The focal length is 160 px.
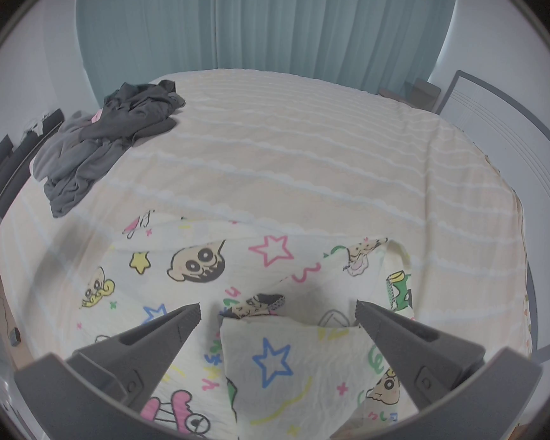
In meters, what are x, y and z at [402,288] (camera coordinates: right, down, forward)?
(0.119, 0.063, 0.122)

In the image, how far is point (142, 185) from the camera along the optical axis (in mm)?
206

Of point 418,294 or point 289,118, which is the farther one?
point 289,118

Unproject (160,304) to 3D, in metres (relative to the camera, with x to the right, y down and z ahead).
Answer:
(-0.086, 0.063, 0.098)

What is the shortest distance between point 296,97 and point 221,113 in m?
0.298

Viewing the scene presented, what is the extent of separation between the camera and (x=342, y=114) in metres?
0.435

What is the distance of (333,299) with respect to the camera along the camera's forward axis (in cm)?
10.7

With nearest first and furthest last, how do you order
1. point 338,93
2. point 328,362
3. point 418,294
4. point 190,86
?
point 328,362 → point 418,294 → point 190,86 → point 338,93

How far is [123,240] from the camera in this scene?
0.408ft

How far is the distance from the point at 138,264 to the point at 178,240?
4.2 cm

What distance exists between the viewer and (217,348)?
0.091m

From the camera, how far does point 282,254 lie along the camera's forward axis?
0.106m

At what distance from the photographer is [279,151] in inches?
10.68

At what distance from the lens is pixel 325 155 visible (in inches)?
10.93

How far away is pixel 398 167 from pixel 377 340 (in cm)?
36.3

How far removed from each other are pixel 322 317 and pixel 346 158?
0.894 ft

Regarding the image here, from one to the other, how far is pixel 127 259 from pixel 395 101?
128.1cm

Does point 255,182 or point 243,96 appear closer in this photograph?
point 255,182

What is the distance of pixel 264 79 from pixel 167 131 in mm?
614

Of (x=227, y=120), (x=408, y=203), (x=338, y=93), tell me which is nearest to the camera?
(x=408, y=203)

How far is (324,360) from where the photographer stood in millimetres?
75

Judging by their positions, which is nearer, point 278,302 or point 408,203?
point 278,302

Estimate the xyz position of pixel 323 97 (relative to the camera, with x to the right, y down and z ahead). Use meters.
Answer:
(0.187, -0.474, 0.536)
